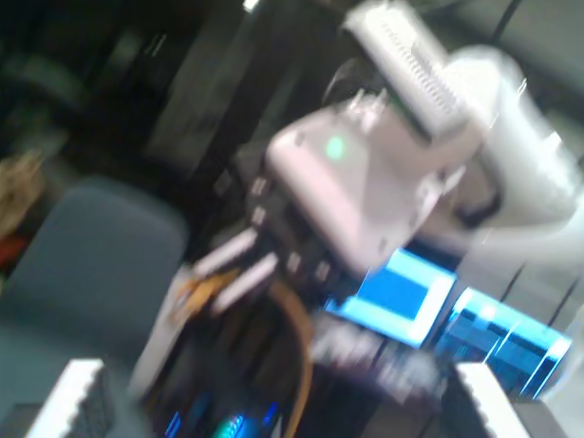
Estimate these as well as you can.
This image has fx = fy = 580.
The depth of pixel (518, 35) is 105 inches.
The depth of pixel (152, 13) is 98 inches.
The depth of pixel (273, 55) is 103 inches.
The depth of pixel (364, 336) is 94 inches.
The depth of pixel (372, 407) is 97 inches.
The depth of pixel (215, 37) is 101 inches.
